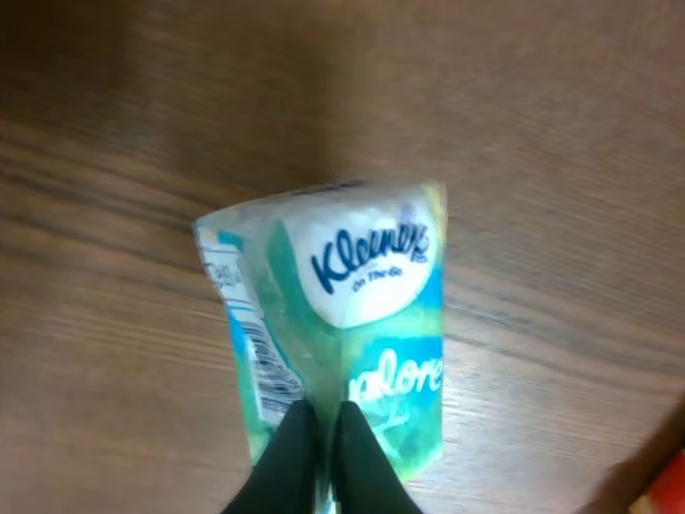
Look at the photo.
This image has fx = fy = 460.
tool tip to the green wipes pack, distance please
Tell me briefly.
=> 1.4 inches from the fingertips.
